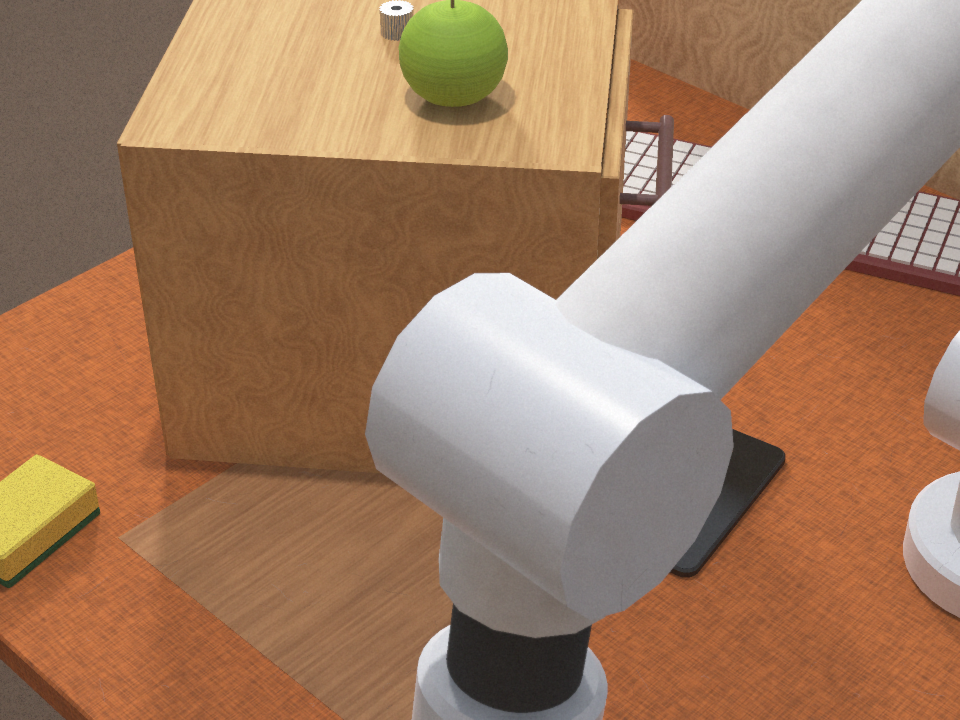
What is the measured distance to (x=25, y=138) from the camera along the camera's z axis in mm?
2967

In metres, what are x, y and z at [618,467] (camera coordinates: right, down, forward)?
(0.050, 0.039, 0.614)

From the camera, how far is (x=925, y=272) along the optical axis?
142.3cm

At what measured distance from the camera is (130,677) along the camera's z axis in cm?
109.6

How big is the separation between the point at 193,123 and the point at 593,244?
0.906 feet

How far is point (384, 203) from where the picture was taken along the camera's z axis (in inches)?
43.31

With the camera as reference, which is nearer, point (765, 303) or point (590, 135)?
point (765, 303)

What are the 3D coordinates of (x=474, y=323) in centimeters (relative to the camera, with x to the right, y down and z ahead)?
(-0.2, -1.4, 65.6)

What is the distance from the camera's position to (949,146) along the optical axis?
0.727 metres

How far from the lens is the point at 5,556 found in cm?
114.2

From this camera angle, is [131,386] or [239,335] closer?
[239,335]

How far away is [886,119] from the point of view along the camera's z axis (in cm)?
70.0

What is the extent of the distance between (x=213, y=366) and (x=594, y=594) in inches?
24.01

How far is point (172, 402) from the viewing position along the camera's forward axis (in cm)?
122.8

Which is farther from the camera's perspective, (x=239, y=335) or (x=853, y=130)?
(x=239, y=335)

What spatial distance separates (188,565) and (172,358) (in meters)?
0.147

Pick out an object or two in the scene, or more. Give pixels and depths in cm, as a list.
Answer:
- gear [394,18]: 119.7 cm

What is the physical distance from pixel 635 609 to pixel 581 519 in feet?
1.789
